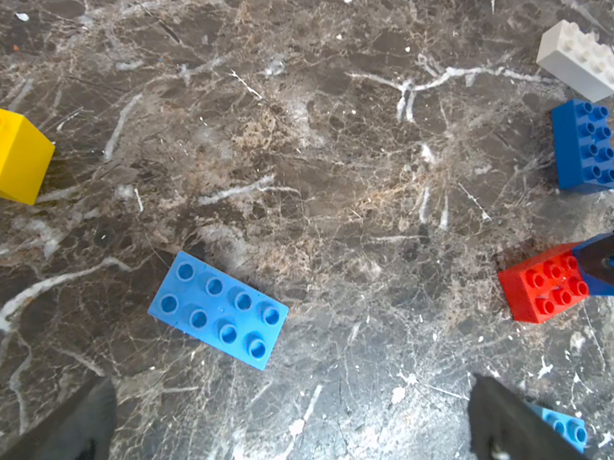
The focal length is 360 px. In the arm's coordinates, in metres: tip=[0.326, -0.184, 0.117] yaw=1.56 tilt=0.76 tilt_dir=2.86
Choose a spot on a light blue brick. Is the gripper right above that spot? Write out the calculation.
Light blue brick: pixel (218, 310)
Going straight down, the gripper lands at: (248, 352)
Offset right in the picture ≈ -0.015 m
Offset up in the picture ≈ 0.019 m
Picture right, in the arm's axes = (cos(yaw), sin(yaw)) = (cos(1.56), sin(1.56)) = (0.011, 1.000)
Picture up, in the arm's axes = (-sin(yaw), cos(yaw)) = (-1.000, 0.011)
Move = offset right · picture right + offset up · picture up = -0.015 · (0.011, 1.000) + 0.019 · (-1.000, 0.011) = (-0.019, -0.015) m
Goal = tip + move = (0.326, -0.184) + (-0.019, -0.015) = (0.307, -0.199) m
Distance to move = √((-0.019)² + (-0.015)²) = 0.024 m
Lined up (within 0.02 m)? 0.024 ≥ 0.02, so no
